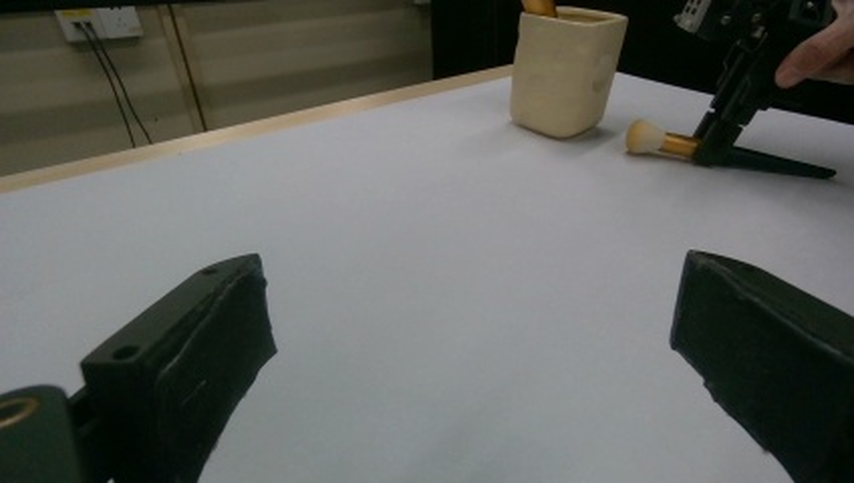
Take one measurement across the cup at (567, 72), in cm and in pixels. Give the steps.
Real size ≈ 9.4 cm
Edges: (513, 64), (611, 79)
Size in the image = √((611 - 513)² + (79 - 64)²) = 99 px
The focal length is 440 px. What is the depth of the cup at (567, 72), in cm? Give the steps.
Depth = focal length · real size / size in the image = 440 · 9.4 / 99 = 41.8 cm
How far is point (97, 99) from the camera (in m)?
1.19
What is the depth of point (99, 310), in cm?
23.4
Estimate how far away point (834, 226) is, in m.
0.32
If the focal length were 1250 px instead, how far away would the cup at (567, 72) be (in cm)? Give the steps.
Depth = focal length · real size / size in the image = 1250 · 9.4 / 99 = 118.7 cm
